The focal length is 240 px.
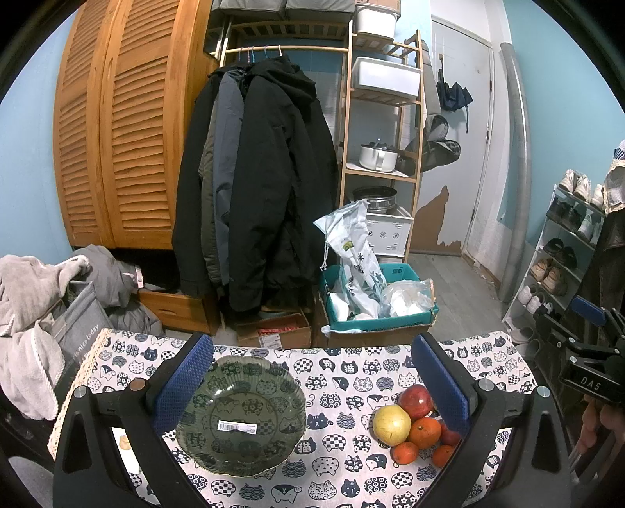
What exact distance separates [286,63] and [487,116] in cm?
172.0

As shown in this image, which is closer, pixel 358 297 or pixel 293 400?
pixel 293 400

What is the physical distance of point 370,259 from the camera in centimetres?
80.0

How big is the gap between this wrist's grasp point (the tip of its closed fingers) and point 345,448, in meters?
0.332

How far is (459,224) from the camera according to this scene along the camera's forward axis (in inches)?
67.57

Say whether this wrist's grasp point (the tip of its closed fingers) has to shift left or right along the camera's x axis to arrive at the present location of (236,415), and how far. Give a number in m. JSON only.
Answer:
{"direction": "left", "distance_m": 0.141}

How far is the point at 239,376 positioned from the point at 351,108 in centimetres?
111.2

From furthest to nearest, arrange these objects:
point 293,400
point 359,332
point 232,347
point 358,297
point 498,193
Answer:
point 498,193 → point 358,297 → point 359,332 → point 232,347 → point 293,400

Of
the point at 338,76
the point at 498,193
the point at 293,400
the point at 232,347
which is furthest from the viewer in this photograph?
the point at 498,193

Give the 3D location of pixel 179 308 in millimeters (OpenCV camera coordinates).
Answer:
(-542, 184, 870)

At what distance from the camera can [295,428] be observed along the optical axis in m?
0.348

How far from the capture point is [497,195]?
4.591 ft

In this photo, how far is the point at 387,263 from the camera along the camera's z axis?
0.878m

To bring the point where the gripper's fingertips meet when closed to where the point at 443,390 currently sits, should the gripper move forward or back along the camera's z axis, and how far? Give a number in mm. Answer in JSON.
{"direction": "back", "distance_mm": 57}

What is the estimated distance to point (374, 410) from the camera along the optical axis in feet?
1.289

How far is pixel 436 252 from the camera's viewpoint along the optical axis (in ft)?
6.051

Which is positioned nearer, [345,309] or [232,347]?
[232,347]

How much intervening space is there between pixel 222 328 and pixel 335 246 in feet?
2.252

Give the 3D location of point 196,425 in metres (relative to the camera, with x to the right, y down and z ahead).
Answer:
(-0.211, 0.299, 0.332)

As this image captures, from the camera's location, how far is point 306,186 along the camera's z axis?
2.124 ft

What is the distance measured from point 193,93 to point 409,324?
975mm

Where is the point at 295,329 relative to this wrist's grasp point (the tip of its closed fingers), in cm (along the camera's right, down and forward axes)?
(-5.4, 20.2, 71.7)

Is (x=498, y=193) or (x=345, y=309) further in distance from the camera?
(x=498, y=193)

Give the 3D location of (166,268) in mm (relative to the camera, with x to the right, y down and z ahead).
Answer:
(-649, 22, 944)

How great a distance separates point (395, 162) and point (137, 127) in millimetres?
937

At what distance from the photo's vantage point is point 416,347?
102 millimetres

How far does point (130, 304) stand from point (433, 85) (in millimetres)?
1544
